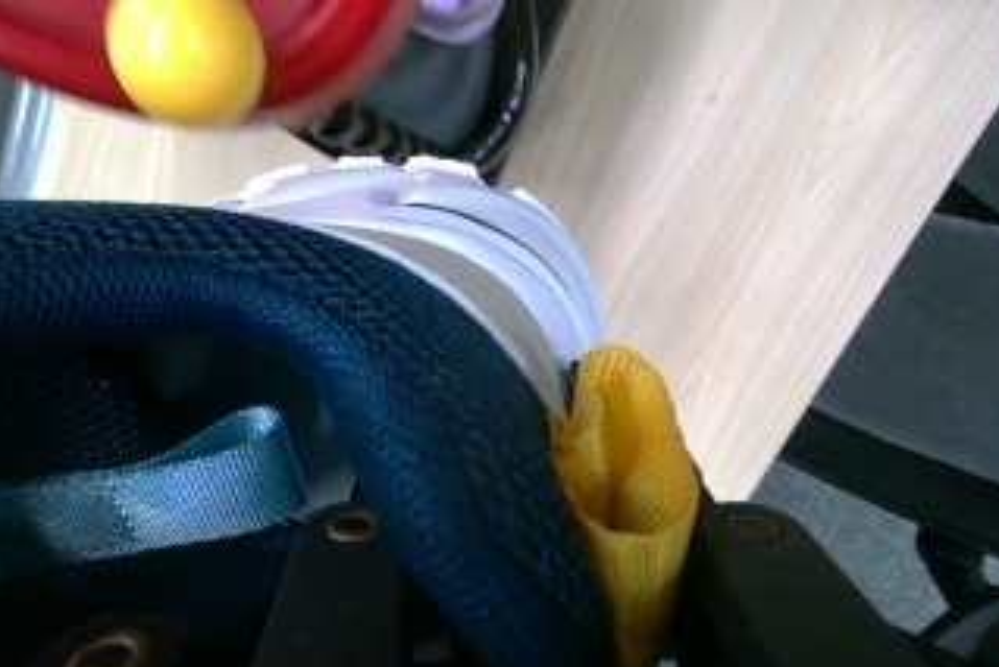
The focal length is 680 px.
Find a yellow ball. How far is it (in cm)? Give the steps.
Pixel: (183, 57)
Edges: (111, 64), (264, 64)
Span in pixels = 264 - 111 = 153 px
True span ≈ 3.0 cm
Depth = focal length × true span / span in pixels = 680 × 3.0 / 153 = 13.3 cm
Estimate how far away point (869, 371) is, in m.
0.529
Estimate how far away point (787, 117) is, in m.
0.420
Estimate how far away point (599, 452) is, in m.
0.082
